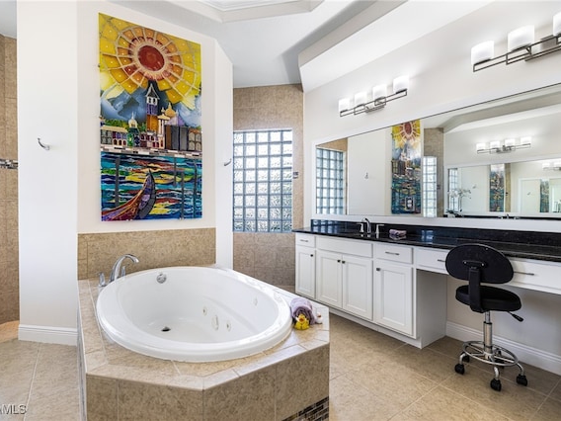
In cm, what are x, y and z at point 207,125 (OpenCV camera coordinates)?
(-73, -86, 288)

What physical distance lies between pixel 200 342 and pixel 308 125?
292 centimetres

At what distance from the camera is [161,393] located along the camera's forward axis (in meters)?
1.02

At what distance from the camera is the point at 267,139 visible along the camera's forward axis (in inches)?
162

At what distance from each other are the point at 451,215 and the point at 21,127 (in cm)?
367

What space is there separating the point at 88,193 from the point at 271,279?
8.12ft

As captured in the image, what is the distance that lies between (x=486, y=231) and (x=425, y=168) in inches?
28.4

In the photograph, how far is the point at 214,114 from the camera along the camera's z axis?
2.92 meters

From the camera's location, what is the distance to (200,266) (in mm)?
2753

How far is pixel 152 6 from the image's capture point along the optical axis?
2432mm

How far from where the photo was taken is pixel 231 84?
10.6 feet

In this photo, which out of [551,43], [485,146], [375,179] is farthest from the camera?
[375,179]

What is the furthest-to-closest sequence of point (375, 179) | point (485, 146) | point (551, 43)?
1. point (375, 179)
2. point (485, 146)
3. point (551, 43)

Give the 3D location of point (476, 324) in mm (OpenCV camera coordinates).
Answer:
(1599, 932, 2396)

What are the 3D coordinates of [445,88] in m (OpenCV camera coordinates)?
(1.39, -1.02, 2.46)

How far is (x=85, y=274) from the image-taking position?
2324mm

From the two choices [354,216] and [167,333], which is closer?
[167,333]

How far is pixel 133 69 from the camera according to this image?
2.49 m

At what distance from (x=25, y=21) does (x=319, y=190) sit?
10.6 feet

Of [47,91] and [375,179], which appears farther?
[375,179]

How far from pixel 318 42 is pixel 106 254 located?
283 centimetres

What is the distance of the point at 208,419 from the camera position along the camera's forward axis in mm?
1013

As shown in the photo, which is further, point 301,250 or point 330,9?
point 301,250
